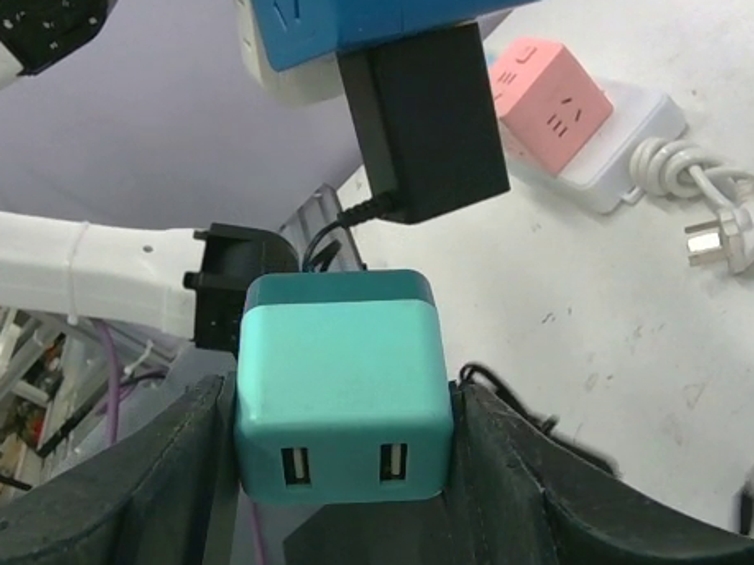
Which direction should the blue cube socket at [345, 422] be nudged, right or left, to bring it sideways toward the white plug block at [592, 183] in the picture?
right
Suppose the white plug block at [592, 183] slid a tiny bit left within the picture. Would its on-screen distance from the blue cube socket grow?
no
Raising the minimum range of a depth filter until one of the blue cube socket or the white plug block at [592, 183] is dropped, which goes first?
the blue cube socket
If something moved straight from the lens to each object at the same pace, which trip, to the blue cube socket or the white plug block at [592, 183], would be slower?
the white plug block
